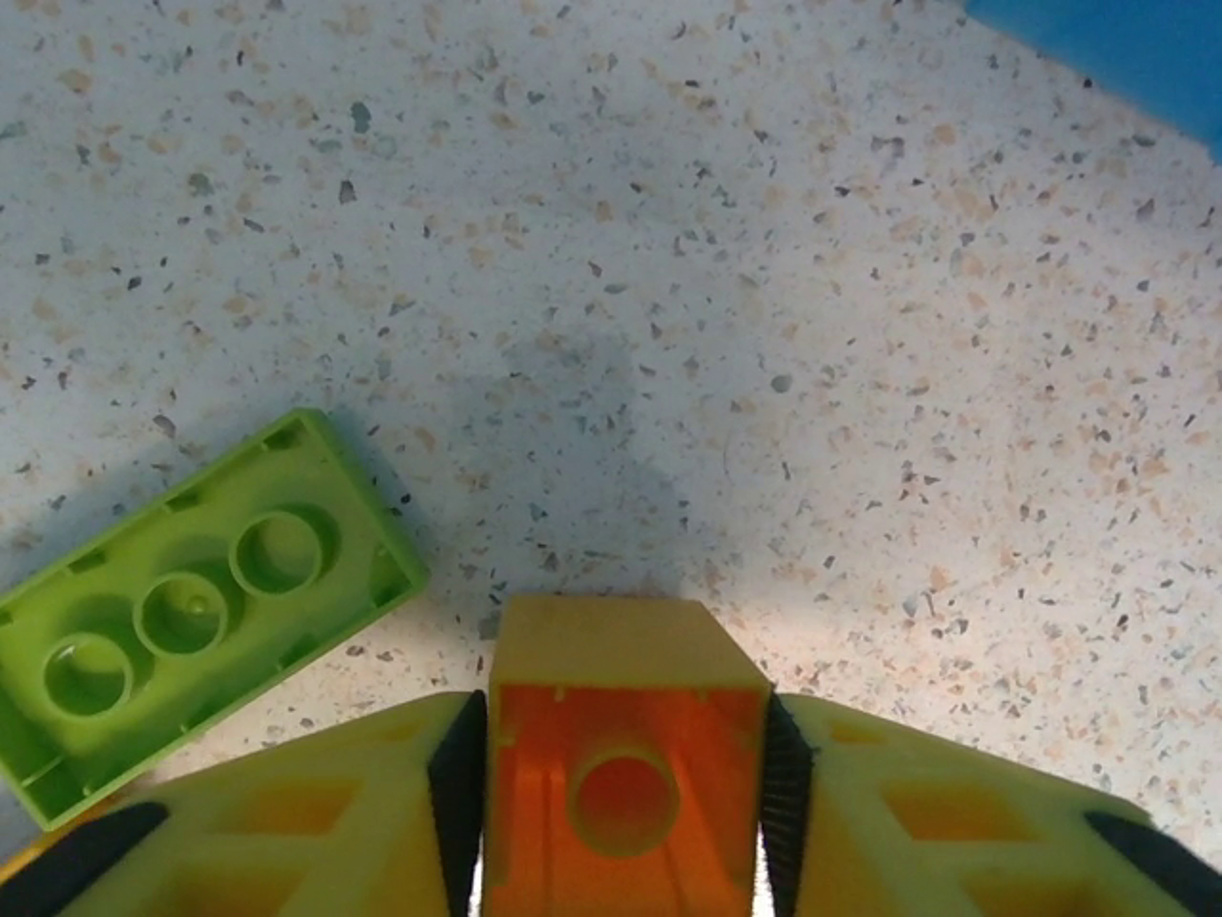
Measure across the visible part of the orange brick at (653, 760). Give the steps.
Actual size ≈ 3.0 cm
Opposite edges: (490, 754), (761, 765)
Size in pixels = √((761 - 490)² + (765 - 754)²) = 271 px
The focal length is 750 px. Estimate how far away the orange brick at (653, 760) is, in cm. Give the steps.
Depth = focal length × actual size / size in pixels = 750 × 3.0 / 271 = 8.3 cm
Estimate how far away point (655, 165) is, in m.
0.12
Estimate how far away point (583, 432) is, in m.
0.12
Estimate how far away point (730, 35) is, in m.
0.12
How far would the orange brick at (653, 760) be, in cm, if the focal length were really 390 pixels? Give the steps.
Depth = focal length × actual size / size in pixels = 390 × 3.0 / 271 = 4.3 cm
